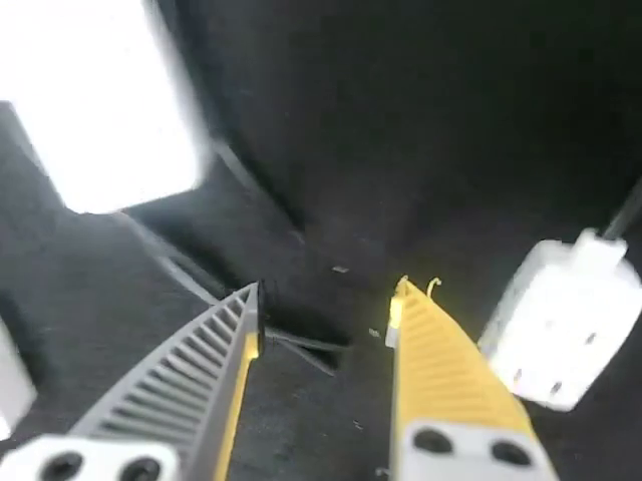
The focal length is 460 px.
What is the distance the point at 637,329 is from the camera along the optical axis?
158 millimetres

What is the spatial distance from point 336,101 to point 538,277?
7.2 centimetres

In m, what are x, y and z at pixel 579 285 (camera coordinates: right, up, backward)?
(0.072, -0.014, -0.123)

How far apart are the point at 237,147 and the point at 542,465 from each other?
9.9cm

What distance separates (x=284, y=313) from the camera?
0.152 metres

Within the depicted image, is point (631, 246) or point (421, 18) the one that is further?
point (631, 246)

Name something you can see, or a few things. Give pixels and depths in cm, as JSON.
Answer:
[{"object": "white socket block", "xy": [562, 332], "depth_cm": 13.0}]

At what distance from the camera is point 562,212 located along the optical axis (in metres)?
0.137

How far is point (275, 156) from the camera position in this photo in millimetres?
128

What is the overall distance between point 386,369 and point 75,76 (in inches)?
5.14

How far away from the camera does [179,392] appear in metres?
0.089

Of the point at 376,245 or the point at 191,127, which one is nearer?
the point at 191,127

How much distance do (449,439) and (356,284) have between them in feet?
0.243

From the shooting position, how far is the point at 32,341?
154mm

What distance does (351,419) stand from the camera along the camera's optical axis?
175 mm

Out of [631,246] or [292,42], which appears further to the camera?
[631,246]

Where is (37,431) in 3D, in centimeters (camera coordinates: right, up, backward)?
(-10.5, -7.6, -17.5)

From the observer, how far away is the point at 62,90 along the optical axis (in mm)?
95
